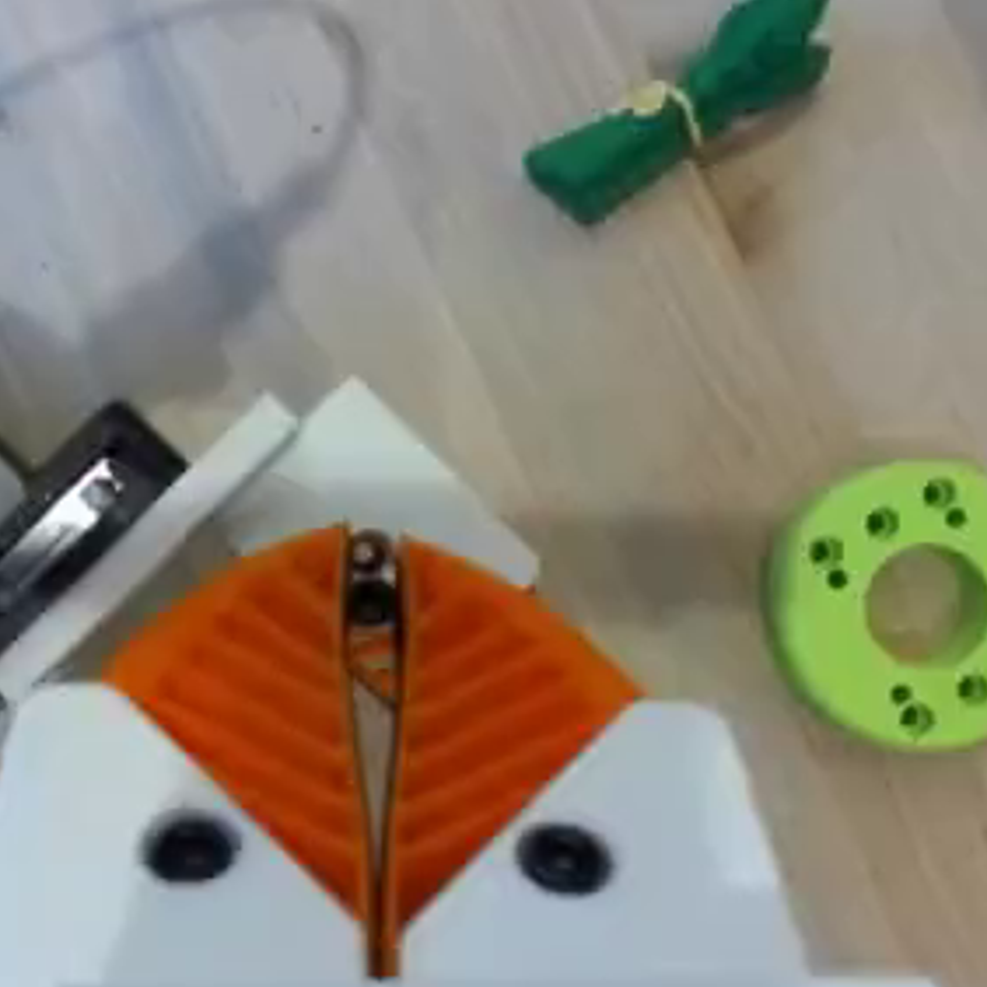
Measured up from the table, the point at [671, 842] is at 12.7 inches.
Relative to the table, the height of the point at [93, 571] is 7.7 inches.
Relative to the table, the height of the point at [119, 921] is 13.0 inches.
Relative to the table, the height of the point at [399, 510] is 7.1 inches.
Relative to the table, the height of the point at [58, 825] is 12.7 inches.
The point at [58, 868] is 12.9 inches above the table.
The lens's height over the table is 16.5 inches.
